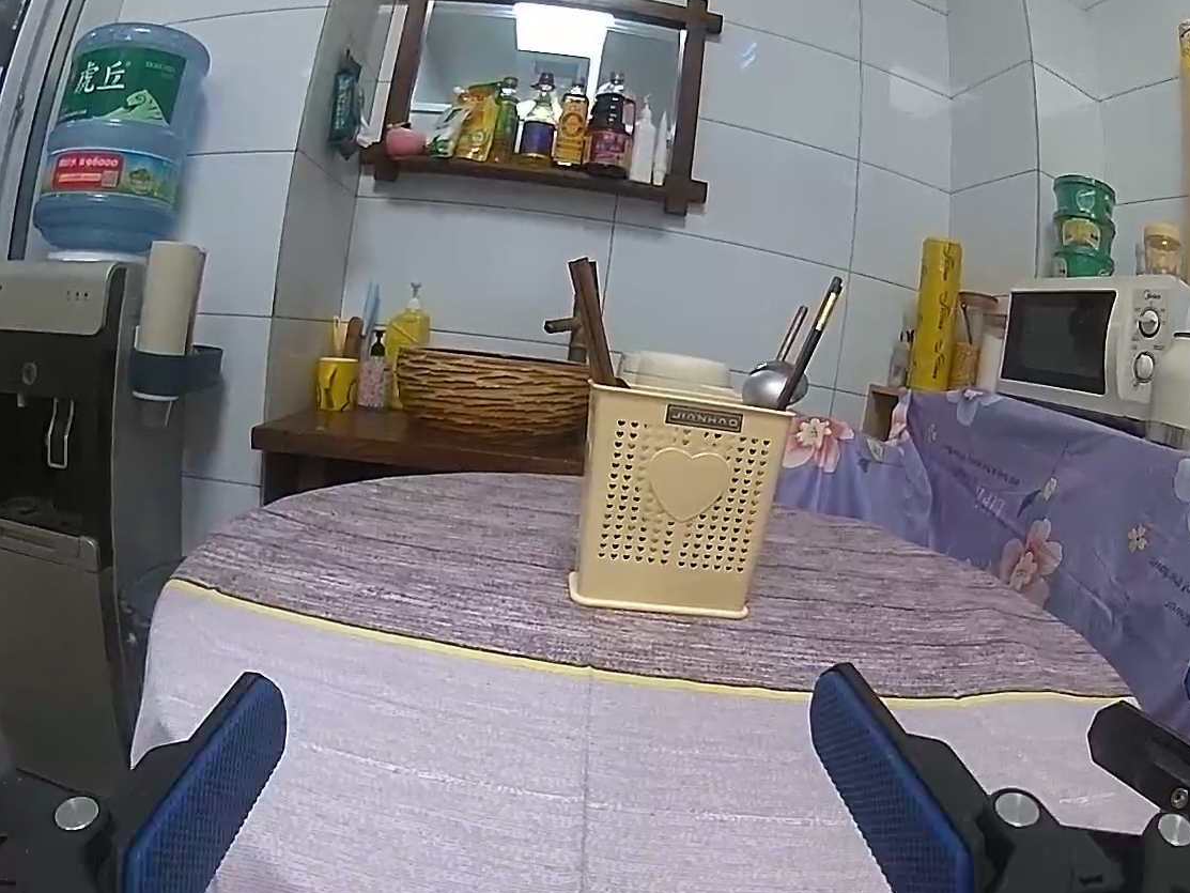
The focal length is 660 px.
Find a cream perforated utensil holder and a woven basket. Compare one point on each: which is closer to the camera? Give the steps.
Cream perforated utensil holder: at (680, 476), depth ≈ 43.6 cm
Woven basket: at (483, 394), depth ≈ 103.7 cm
Depths: 43.6 < 103.7
Closer: cream perforated utensil holder
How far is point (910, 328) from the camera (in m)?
1.453
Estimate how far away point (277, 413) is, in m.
1.110
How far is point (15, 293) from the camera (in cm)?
71.2
